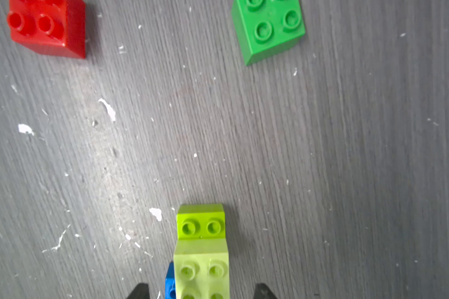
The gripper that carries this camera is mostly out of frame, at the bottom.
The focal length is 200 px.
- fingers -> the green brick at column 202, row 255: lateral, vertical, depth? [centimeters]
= 0.5 left, 0.1 up and 2.0 forward
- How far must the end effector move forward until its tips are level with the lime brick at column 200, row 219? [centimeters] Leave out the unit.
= 4.2
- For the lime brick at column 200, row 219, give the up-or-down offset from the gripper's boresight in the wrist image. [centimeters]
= 0.8 up
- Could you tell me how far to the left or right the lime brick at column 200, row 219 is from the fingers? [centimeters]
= 0.7 left
